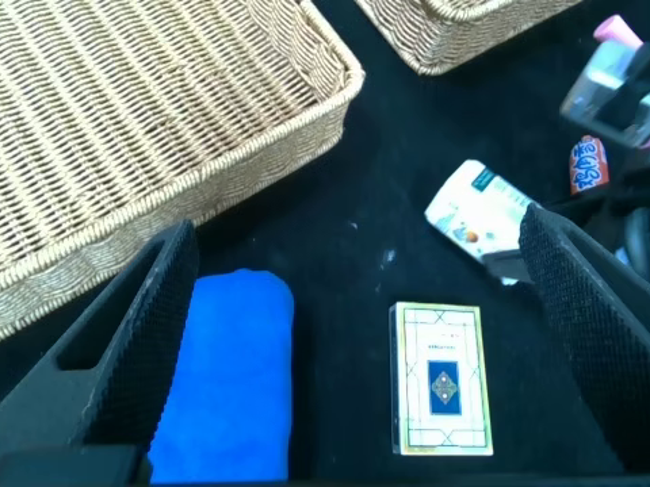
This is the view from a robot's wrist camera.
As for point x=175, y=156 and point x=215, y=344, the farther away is point x=175, y=156.
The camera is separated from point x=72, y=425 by 0.066 meters.
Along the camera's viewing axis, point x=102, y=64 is 0.339 meters out.
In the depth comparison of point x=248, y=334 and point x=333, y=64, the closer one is point x=248, y=334.
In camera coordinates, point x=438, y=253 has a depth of 0.333 meters.
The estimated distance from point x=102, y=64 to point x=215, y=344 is 0.250 meters.
